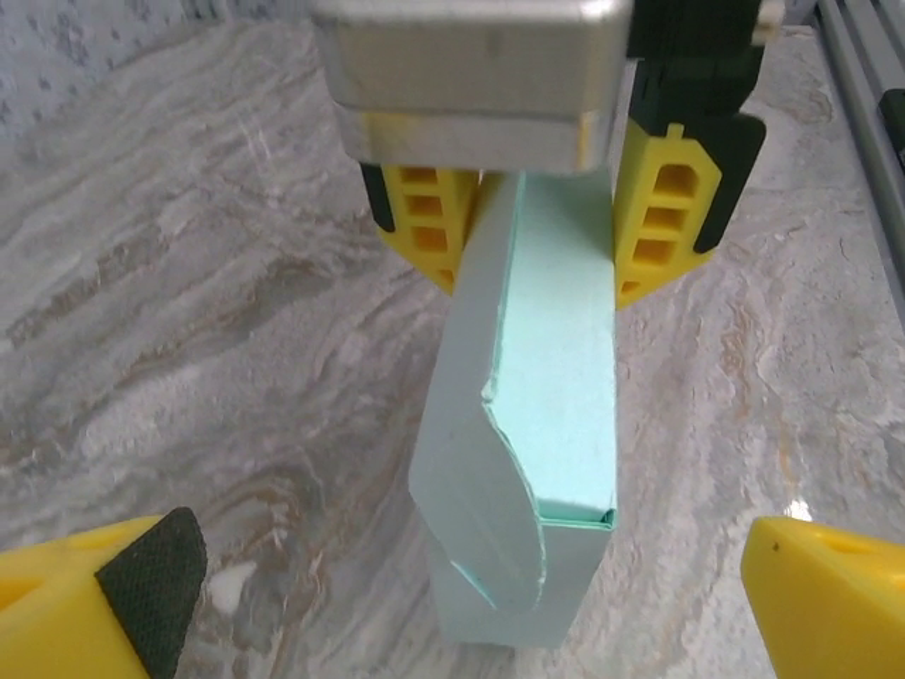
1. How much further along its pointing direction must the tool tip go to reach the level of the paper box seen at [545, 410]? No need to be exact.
0.03 meters.
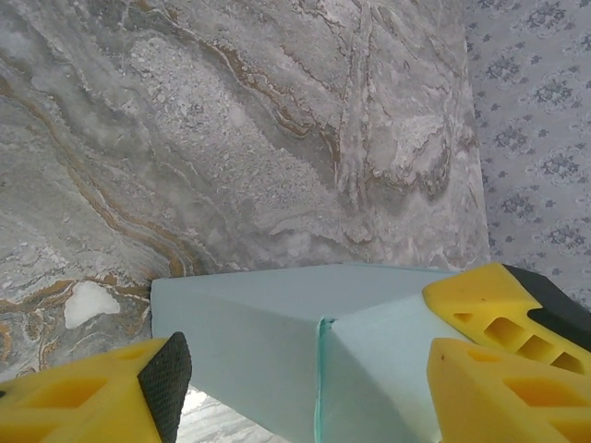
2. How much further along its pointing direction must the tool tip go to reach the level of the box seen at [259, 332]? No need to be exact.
0.03 meters.
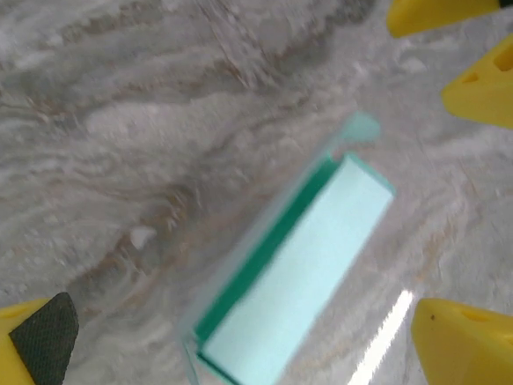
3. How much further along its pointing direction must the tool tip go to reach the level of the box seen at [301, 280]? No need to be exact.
0.08 meters.
